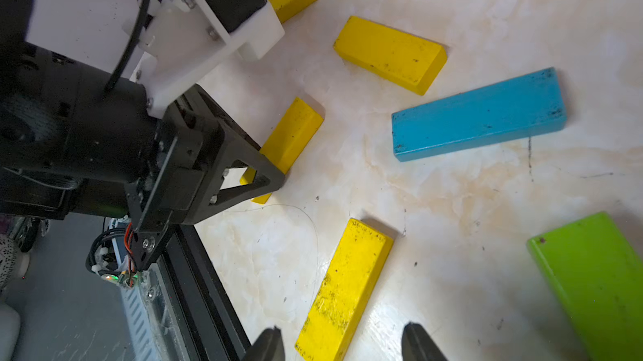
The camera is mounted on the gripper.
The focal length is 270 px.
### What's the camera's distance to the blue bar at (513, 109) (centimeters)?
About 15.0 centimeters

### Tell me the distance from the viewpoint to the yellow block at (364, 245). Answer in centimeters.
About 17.7 centimeters

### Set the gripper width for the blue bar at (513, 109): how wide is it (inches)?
About 1.2 inches

